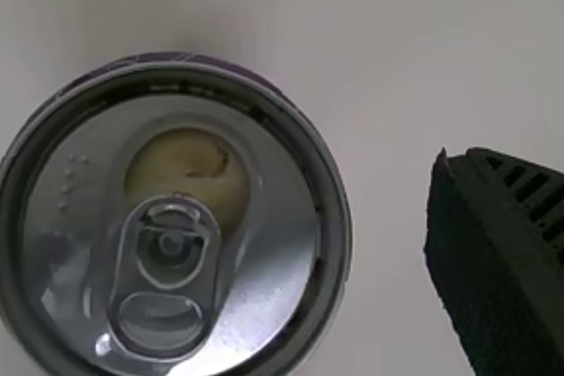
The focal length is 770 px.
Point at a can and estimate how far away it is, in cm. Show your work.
Location: (169, 212)
Edge pixels: (40, 108), (296, 364)
Apparent size = √((296 − 40)² + (364 − 108)²) = 362 px
Actual size ≈ 5.5 cm
Distance from the camera = focal length × actual size ÷ apparent size = 770 × 5.5 ÷ 362 = 11.7 cm
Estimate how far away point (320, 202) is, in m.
0.117
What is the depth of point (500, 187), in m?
0.102
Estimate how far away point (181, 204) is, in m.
0.115
